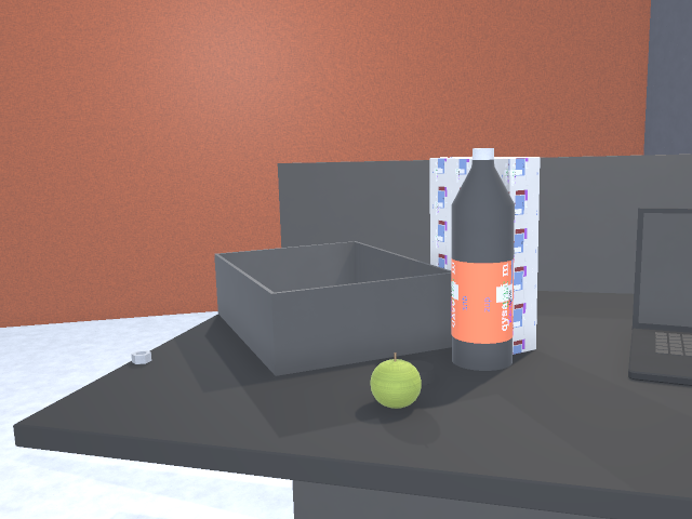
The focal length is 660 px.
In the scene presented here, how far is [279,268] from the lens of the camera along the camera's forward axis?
4.369 ft

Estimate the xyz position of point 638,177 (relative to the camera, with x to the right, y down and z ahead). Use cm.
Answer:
(61.7, -17.2, 139.0)

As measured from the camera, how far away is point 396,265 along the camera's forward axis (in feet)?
3.98

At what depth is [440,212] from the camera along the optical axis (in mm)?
1103

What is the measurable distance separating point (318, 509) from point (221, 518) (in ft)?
0.96

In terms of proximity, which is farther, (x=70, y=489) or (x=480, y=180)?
(x=70, y=489)

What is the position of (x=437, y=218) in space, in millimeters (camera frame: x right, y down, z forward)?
(154, -68, 1113)

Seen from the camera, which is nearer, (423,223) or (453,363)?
(453,363)

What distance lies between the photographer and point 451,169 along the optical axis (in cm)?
106.5

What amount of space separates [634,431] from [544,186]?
0.81 metres

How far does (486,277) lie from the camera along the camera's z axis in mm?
911

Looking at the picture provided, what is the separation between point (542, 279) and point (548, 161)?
0.26m

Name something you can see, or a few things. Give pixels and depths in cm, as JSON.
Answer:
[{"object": "bottle", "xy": [482, 268], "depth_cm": 91.0}]

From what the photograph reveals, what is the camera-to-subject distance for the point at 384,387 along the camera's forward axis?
2.584ft

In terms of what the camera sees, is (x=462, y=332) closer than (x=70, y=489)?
Yes

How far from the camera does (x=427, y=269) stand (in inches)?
43.43

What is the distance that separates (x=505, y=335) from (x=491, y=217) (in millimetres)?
171

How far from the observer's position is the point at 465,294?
3.042 ft
